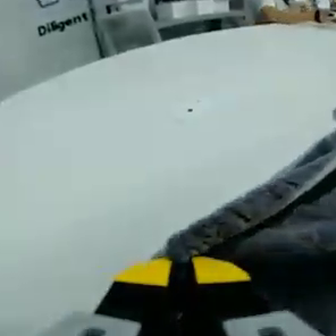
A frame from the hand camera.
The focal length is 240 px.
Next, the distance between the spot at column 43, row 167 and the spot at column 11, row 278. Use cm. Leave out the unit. 18.7
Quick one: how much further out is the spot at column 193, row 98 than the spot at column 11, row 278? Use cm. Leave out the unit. 22.2
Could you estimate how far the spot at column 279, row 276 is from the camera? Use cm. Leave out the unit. 14.2
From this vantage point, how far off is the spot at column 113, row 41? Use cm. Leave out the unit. 136.5
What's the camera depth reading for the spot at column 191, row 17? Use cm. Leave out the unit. 183.1
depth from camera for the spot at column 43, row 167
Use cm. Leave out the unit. 33.9
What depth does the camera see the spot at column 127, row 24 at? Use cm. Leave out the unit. 117.5
